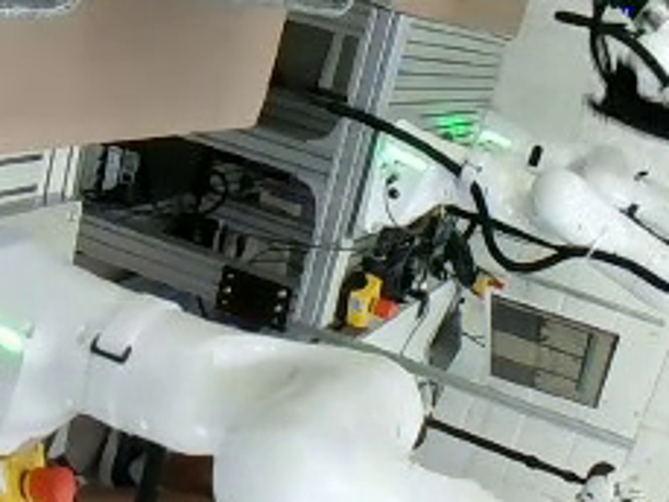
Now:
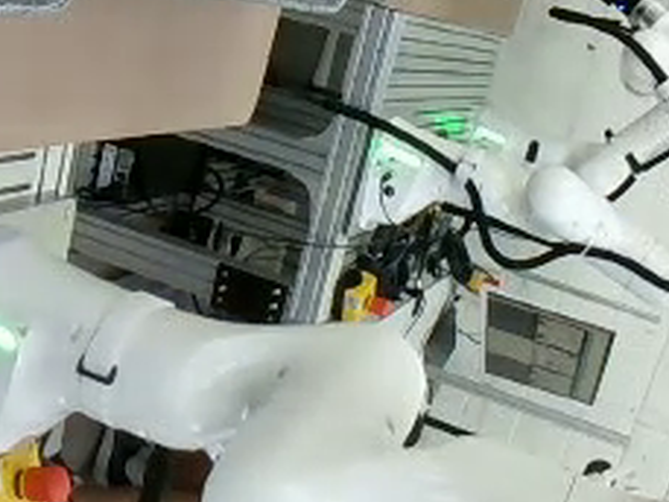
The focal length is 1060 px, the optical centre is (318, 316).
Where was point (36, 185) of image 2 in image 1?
[42, 187]
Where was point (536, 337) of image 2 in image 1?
[540, 339]
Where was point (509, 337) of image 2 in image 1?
[514, 339]
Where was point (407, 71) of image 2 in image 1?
[412, 74]
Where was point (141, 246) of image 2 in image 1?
[147, 248]
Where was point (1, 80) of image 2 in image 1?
[8, 82]
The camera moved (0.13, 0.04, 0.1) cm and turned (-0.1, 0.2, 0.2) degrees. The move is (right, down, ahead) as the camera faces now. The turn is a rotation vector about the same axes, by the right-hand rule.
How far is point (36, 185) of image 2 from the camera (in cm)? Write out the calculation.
In image 1: (42, 187)
Lens distortion: too large to triangulate
Depth ≈ 94.8 cm
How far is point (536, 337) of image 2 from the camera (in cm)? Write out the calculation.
In image 1: (540, 339)
Lens distortion: small
With the camera's turn undone = (540, 339) rotated by (0.1, -0.2, -0.2) degrees = (536, 336)
Disparity in y = 336 − 337 = -1 px, too small to triangulate
Depth ≈ 280.0 cm
